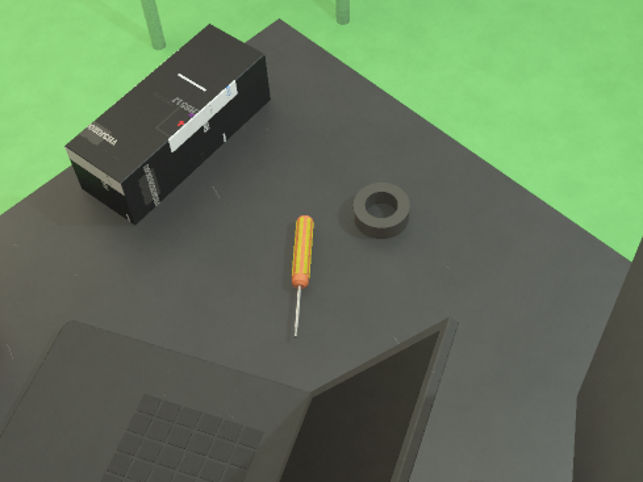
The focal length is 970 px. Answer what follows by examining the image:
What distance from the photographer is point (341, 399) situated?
0.754 m

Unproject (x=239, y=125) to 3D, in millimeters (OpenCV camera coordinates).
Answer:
(-85, -121, 1018)

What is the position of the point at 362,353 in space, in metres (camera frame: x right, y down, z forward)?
(0.037, 0.101, 0.866)

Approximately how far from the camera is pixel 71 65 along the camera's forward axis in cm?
195.9

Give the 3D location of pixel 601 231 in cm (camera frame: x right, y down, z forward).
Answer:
(48.7, -1.6, 167.6)

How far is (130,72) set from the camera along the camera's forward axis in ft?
6.364

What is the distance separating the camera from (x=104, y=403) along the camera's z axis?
32.91 inches

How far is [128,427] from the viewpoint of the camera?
0.821 metres

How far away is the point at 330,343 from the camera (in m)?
0.873

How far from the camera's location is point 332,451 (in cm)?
71.2

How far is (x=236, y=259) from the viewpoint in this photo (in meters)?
0.929

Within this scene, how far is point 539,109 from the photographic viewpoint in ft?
6.035
